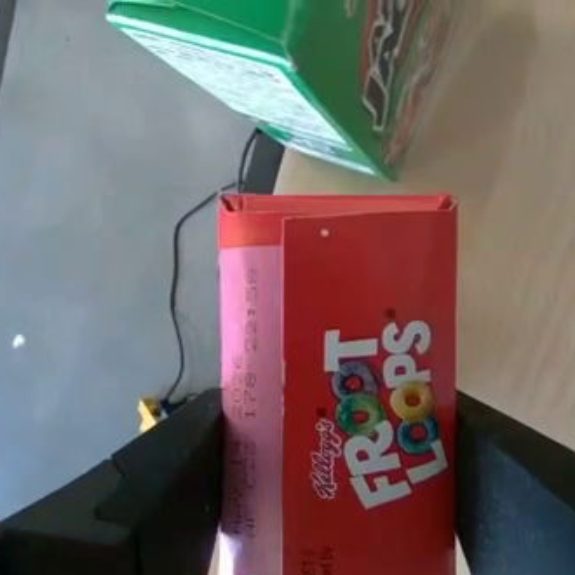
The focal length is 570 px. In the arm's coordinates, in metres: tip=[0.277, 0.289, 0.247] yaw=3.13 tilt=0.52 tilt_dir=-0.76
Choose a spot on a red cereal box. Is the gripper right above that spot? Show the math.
Red cereal box: pixel (337, 401)
Spot straight below the gripper: (340, 417)
Offset right in the image ≈ 0.006 m
Offset up in the image ≈ 0.007 m
Image right, in the arm's axes = (cos(yaw), sin(yaw)) = (cos(3.13), sin(3.13)) = (-1.000, 0.012)
Image up, in the arm's axes = (-sin(yaw), cos(yaw)) = (-0.012, -1.000)
Move = offset right × image right + offset up × image up = 0.006 × (-1.000, 0.012) + 0.007 × (-0.012, -1.000) = (-0.006, -0.007) m
Goal = tip + move = (0.277, 0.289) + (-0.006, -0.007) = (0.271, 0.282) m
Distance to move = √((-0.006)² + (-0.007)²) = 0.009 m
Lined up (within 0.02 m)? 0.009 < 0.02, so yes
